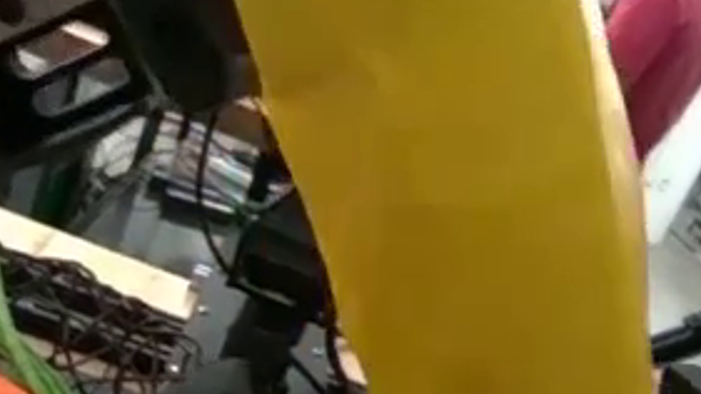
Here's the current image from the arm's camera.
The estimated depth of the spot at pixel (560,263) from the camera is 7.9 cm.
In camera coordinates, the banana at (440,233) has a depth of 8.0 cm.
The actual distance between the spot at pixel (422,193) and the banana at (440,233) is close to 0.4 cm.
